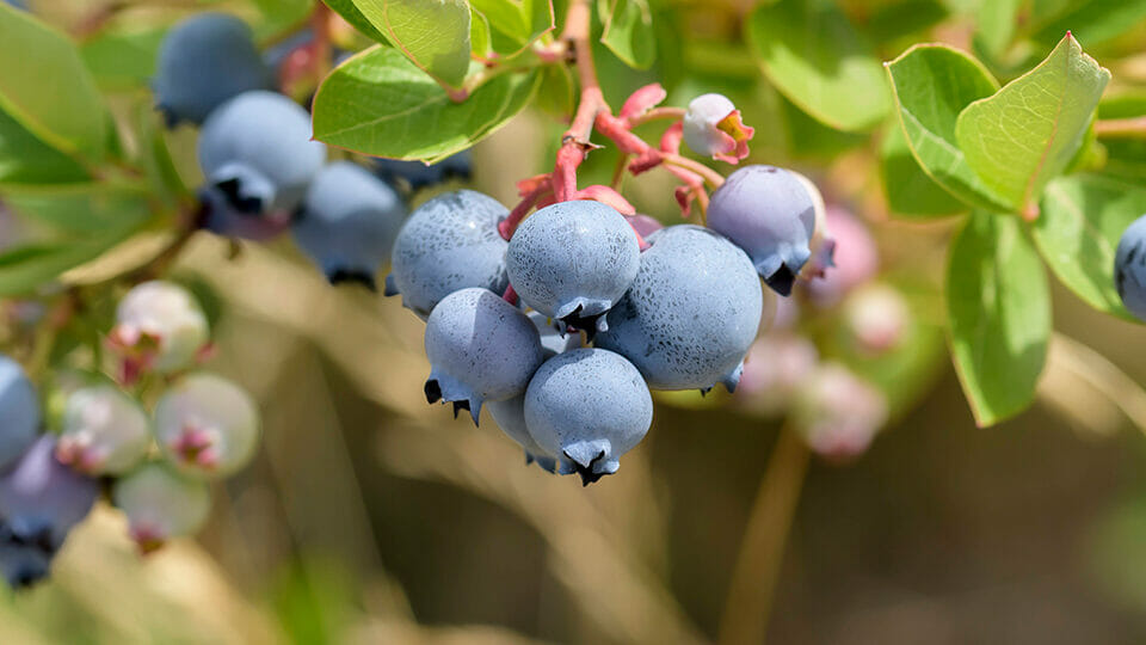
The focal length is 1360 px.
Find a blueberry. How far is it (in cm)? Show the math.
Pixel: (688, 311)
Opposite edges: (657, 388), (718, 234)
Size in pixels = √((718 - 657)² + (388 - 234)²) = 166 px
Real size ≈ 1.5 cm
Depth = focal length × real size / size in pixels = 1360 × 1.5 / 166 = 12.3 cm
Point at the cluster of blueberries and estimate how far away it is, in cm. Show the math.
Pixel: (593, 309)
Opposite edges: (425, 345), (808, 259)
Size in pixels = √((808 - 425)² + (345 - 259)²) = 393 px
Real size ≈ 3.6 cm
Depth = focal length × real size / size in pixels = 1360 × 3.6 / 393 = 12.5 cm
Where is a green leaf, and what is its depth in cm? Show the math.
Pixel: (410, 109)
Opposite edges: (314, 109), (524, 106)
Size in pixels = √((524 - 314)² + (109 - 106)²) = 210 px
Real size ≈ 2.2 cm
Depth = focal length × real size / size in pixels = 1360 × 2.2 / 210 = 14.2 cm
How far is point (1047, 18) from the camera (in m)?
0.168
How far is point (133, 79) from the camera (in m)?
0.204
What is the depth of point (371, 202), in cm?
16.7
